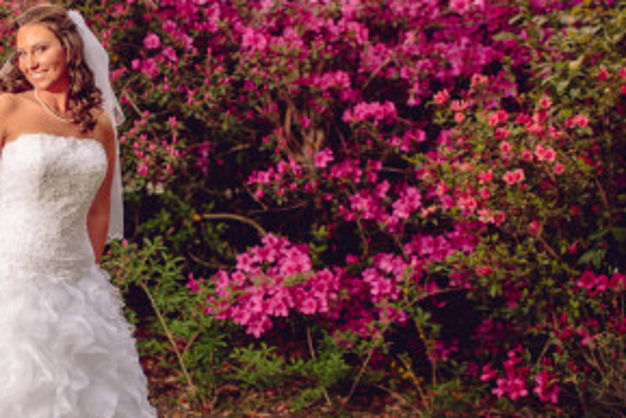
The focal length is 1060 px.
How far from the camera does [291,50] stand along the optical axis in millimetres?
5927

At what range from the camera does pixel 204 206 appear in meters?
6.62

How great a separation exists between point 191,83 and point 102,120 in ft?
8.35

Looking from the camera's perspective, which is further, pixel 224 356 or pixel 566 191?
pixel 224 356

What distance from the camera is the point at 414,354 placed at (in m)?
6.36

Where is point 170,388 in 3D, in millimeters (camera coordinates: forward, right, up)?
(5980, -814, -1021)

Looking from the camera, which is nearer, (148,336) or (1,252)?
(1,252)

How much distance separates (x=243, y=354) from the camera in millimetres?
5934

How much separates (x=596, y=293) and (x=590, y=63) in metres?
1.06

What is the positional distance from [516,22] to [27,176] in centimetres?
347

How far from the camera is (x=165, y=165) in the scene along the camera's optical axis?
595cm

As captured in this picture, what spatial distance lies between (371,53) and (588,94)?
1.39m

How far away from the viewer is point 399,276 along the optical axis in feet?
19.1

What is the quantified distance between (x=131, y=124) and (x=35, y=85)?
2532 millimetres

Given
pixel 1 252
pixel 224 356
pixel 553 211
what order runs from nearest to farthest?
pixel 1 252 → pixel 553 211 → pixel 224 356

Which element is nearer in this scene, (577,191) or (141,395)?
(141,395)

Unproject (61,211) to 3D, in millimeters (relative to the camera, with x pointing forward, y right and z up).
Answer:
(3541, -858, -9)

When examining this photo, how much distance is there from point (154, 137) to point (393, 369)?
1.89 m

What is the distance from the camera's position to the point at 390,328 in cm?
622

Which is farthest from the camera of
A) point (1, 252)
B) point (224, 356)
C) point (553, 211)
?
point (224, 356)

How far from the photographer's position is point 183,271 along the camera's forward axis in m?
6.48

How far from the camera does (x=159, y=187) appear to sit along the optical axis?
5.97m

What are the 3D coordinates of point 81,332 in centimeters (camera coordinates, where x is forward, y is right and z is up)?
(348, -77, -42)
